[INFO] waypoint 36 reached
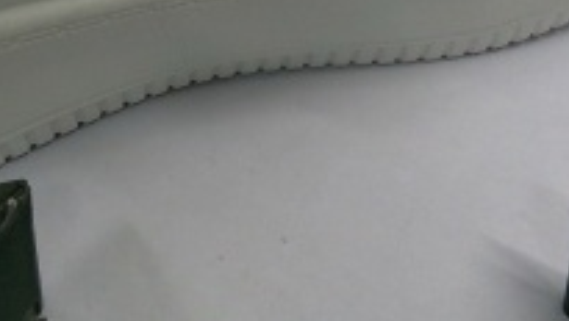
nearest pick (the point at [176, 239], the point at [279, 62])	point at [176, 239]
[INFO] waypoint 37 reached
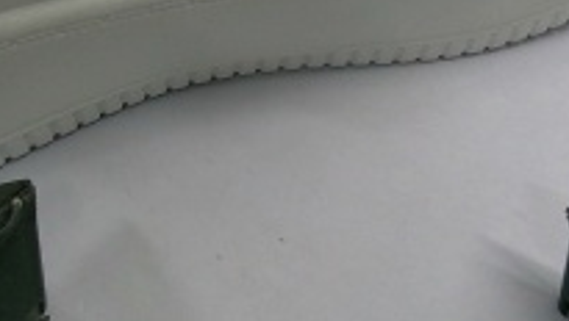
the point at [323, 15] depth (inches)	4.9
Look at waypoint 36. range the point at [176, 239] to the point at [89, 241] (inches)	0.6
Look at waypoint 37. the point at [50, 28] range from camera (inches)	4.1
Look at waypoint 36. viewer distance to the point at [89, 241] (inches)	4.3
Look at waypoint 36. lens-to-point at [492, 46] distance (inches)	5.6
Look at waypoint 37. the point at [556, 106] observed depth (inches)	5.2
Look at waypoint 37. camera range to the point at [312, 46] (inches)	5.1
